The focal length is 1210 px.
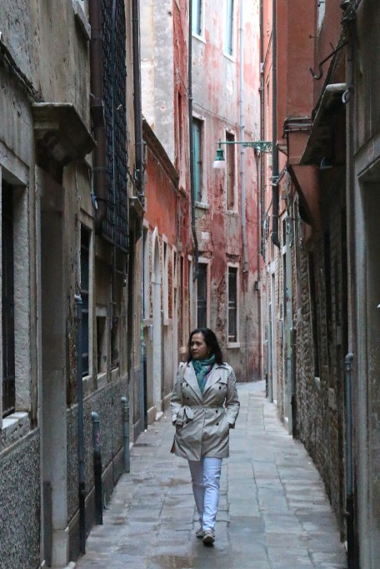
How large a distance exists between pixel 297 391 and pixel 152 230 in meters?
5.03

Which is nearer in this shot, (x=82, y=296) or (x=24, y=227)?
(x=24, y=227)

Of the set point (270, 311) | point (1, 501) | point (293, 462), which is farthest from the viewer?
point (270, 311)

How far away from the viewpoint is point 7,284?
6373 mm

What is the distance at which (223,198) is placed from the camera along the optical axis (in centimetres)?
3086

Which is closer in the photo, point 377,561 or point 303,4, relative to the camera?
point 377,561

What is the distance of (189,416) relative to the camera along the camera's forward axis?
381 inches

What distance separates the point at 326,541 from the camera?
30.3 feet

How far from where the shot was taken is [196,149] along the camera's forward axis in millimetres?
29349

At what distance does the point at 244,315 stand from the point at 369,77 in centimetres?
2557

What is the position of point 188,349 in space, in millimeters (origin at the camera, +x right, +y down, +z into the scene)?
(-10, 526, 9805)

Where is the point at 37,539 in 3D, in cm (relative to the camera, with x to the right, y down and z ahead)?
(-85, 143, 679)

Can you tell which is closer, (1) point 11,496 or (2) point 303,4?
(1) point 11,496

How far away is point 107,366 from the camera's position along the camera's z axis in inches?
467

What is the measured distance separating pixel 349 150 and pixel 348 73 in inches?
18.2

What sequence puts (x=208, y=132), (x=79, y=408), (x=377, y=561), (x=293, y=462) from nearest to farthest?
1. (x=377, y=561)
2. (x=79, y=408)
3. (x=293, y=462)
4. (x=208, y=132)

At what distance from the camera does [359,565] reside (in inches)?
279

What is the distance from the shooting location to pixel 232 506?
10899 millimetres

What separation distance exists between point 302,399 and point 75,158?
303 inches

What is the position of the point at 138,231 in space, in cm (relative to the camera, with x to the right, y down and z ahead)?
(-69, -72, 1631)

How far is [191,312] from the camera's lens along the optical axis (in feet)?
92.6

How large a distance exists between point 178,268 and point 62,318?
1741 centimetres

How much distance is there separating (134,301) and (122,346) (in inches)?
95.9
